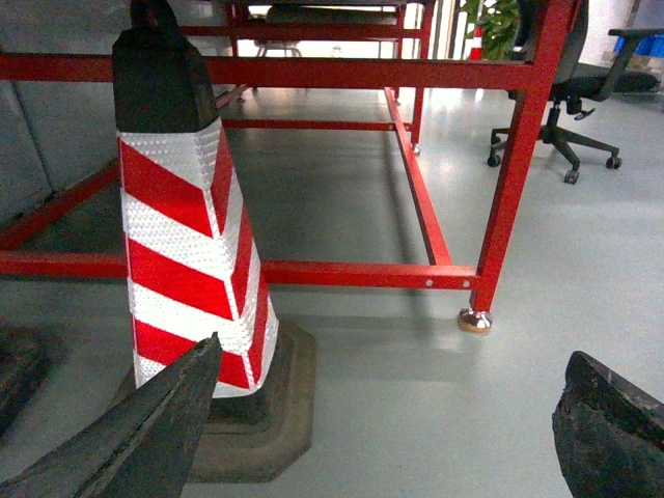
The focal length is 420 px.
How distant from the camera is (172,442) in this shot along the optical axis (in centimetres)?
7.0

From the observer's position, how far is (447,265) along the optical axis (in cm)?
94.8

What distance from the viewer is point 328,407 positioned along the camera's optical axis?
2.584 feet

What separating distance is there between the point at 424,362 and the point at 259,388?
0.371 meters

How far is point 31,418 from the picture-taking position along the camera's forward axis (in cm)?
75.0

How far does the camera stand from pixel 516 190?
786mm

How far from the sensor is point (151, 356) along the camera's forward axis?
633mm

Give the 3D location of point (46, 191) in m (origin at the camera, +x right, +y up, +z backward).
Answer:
(-0.971, 0.225, -1.375)

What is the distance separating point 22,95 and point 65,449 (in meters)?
1.581

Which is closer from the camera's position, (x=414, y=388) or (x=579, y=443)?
(x=579, y=443)

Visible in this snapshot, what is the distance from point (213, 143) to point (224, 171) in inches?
1.92

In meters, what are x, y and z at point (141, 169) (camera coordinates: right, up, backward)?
(-0.243, 0.110, -0.512)

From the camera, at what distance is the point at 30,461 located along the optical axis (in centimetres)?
67.0

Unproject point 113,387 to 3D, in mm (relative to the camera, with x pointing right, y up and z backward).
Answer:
(-441, -252, -813)

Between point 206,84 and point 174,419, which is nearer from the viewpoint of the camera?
point 174,419

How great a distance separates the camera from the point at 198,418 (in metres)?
0.080

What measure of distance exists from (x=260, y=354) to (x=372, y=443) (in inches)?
9.96

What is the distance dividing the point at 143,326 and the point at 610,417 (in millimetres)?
634

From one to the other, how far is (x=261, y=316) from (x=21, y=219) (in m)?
1.051

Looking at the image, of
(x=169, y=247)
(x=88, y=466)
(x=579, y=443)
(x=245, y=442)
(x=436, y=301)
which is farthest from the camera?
(x=436, y=301)

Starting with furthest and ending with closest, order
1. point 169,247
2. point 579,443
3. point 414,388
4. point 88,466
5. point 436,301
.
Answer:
1. point 436,301
2. point 414,388
3. point 169,247
4. point 579,443
5. point 88,466

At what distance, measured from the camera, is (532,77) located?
662 millimetres
